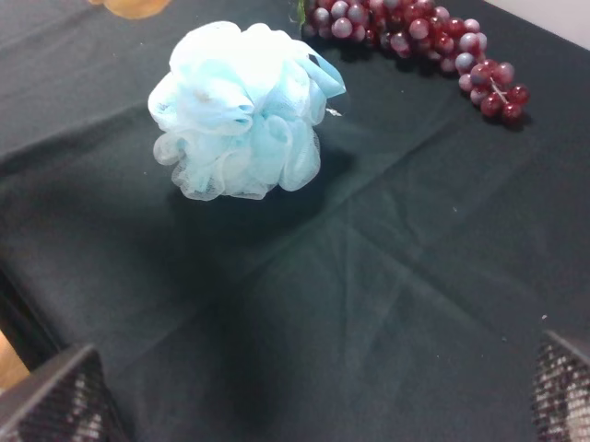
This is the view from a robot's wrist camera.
What distance separates point column 486, row 115 from the camera, in cm? Roughly is fine.
52 cm
What distance separates point column 16, row 119 from the camera, in cm? Roughly is fine.
50 cm
What distance separates point column 226, row 289 from the camera, in cm? Roughly is fine.
40 cm
What distance separates point column 462, row 254 from the camera, in cm? Roughly is fine.
42 cm
What distance separates point column 48, row 117 from the camera, in cm? Roughly is fine.
51 cm
What distance separates point column 182, row 139 from the camera, in cm? Roughly is fine.
41 cm
Camera-to-point column 43, row 260 range, in cm? Roughly is fine.
41 cm
Next, the distance between point column 43, row 260 and point column 48, row 117. Report lengths in cm. Roughly is fine.
16 cm
